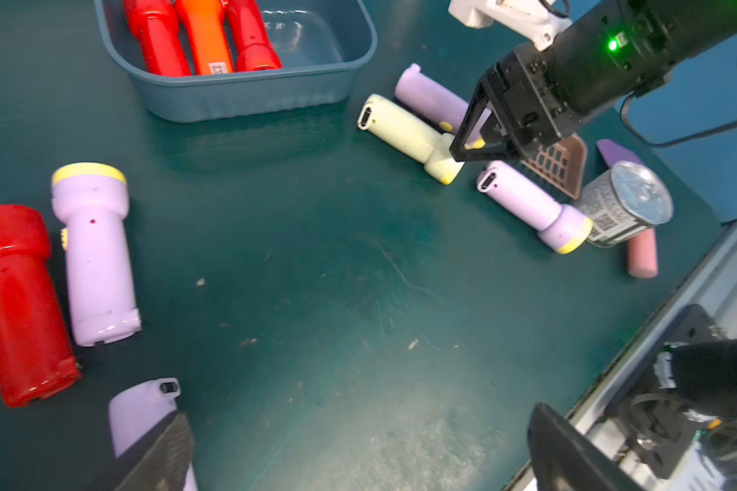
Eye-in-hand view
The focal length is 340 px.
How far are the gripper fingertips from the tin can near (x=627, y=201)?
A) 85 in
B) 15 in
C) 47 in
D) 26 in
B
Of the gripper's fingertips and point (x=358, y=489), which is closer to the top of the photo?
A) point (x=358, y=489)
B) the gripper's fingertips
B
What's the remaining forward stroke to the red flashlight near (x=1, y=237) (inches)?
5 in
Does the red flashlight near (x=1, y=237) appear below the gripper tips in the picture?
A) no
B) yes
A
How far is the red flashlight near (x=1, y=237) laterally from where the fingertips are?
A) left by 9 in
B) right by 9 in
A
